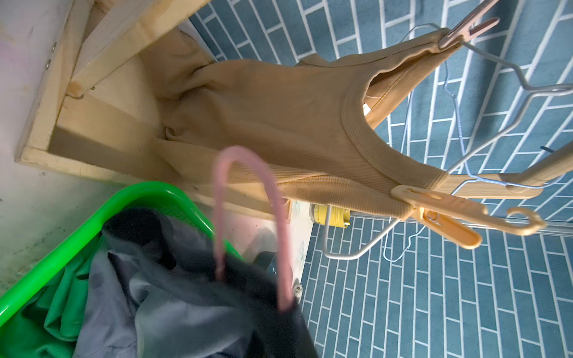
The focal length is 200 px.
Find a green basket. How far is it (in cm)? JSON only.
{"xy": [158, 195], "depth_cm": 28.5}
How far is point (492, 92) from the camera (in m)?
0.370
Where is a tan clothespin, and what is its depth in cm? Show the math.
Pixel: (462, 30)
Edge pixels: (464, 18), (479, 35)
Span in pixels = √((479 − 464)² + (35 − 18)²) = 23 px
Real span ≈ 2.8 cm
Distance = focal length × real span / span in pixels = 200 × 2.8 / 23 = 24.3 cm
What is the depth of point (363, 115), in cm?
22.0
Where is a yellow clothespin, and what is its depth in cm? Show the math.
Pixel: (438, 206)
Edge pixels: (461, 246), (470, 200)
Span in pixels = √((470 − 461)² + (246 − 200)²) = 47 px
Real span ≈ 2.8 cm
Distance = focal length × real span / span in pixels = 200 × 2.8 / 47 = 11.9 cm
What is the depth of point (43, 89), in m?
0.217
